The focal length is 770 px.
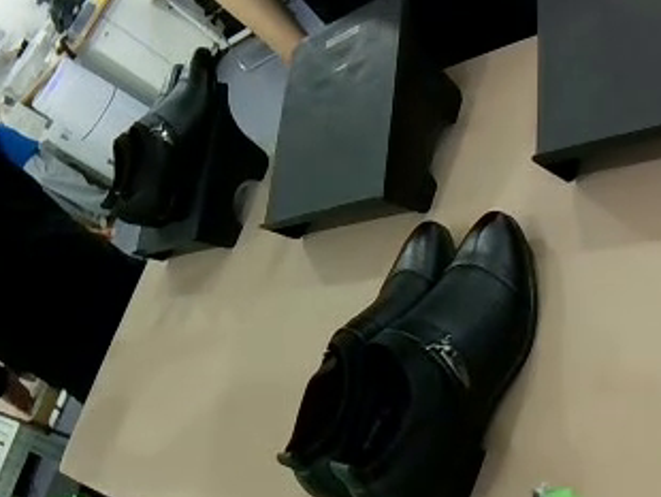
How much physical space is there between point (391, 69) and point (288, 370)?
338mm

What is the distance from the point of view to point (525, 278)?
0.610 m

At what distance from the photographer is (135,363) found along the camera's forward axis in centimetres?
115.7

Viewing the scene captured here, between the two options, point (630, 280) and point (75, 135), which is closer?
point (630, 280)

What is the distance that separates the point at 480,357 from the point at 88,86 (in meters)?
4.056

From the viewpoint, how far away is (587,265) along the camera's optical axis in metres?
0.588

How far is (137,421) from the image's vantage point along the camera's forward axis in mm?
1054

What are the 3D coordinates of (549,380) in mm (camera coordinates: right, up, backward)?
(165, -97, -559)

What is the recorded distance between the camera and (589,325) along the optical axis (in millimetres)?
557

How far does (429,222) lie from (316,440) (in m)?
0.241

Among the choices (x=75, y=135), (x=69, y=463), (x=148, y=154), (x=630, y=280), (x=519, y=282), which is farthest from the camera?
(x=75, y=135)

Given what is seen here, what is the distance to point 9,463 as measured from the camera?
1939mm

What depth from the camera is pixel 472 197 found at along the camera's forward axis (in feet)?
2.445

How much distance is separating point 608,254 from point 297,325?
1.286 ft

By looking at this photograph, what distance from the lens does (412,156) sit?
0.786 meters

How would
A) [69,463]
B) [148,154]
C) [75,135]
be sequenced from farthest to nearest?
[75,135] > [69,463] > [148,154]

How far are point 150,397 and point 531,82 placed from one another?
0.668 metres

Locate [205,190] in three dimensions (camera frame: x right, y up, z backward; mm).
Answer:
(-174, 82, -1074)

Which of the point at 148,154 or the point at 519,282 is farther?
the point at 148,154

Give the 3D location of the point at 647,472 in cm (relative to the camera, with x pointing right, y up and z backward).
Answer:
(20.6, -14.1, -45.7)

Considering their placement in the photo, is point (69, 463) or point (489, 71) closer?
point (489, 71)

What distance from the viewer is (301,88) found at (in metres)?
0.924

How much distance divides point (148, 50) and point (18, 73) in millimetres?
1100
